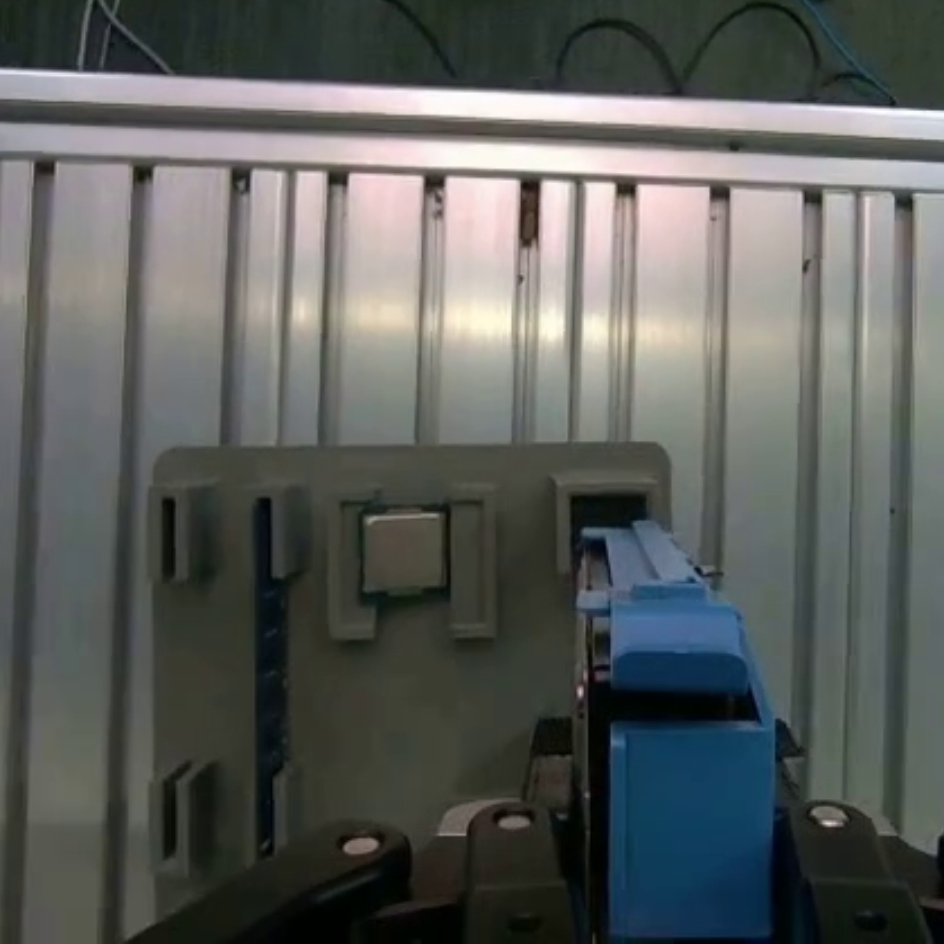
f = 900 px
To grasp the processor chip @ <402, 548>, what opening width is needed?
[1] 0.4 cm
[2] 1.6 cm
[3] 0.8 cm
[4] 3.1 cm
[4] 3.1 cm
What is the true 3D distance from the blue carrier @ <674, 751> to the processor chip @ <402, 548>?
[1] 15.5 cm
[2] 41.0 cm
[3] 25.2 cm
[3] 25.2 cm
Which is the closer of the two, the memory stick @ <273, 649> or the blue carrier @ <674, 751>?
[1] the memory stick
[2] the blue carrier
[2] the blue carrier
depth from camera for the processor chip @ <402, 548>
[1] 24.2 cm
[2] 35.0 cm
[2] 35.0 cm
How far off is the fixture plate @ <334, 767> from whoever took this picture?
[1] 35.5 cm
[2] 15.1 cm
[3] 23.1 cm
[1] 35.5 cm
